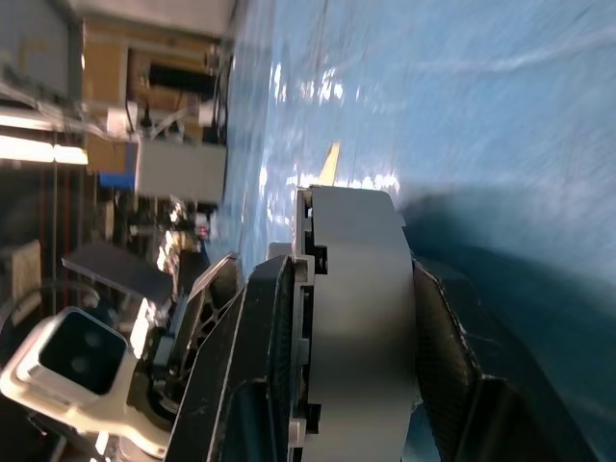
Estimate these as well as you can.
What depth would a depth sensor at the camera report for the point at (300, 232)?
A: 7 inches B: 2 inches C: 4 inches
C: 4 inches
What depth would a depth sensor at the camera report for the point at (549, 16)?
3 inches.
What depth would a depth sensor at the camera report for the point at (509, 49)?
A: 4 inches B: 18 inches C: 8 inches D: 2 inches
A: 4 inches
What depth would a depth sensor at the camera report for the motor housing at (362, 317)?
3 inches.
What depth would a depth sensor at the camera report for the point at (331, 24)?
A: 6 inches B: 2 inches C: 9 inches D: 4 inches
C: 9 inches
